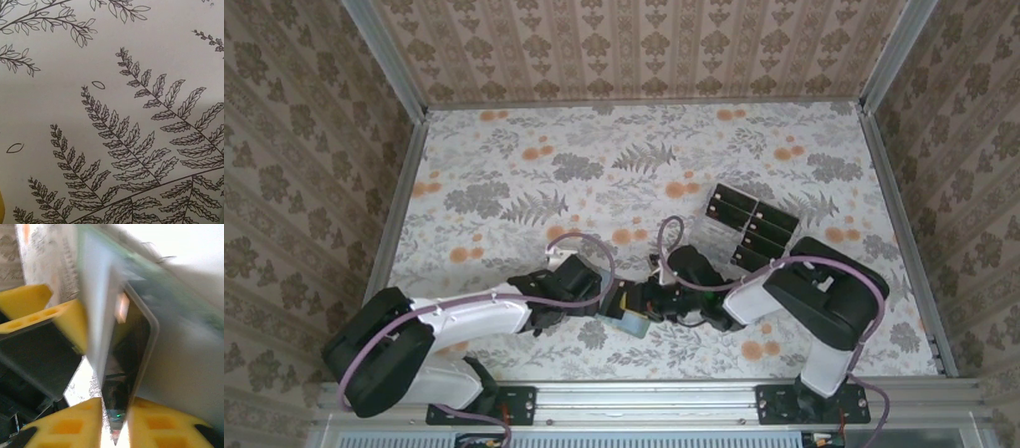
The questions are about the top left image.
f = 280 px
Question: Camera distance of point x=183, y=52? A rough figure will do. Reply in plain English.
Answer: It's roughly 101 millimeters from the lens.

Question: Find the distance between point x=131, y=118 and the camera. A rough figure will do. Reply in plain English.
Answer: Looks like 103 millimeters.

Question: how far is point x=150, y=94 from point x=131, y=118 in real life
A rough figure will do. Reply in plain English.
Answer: Roughly 11 millimeters in a straight line.

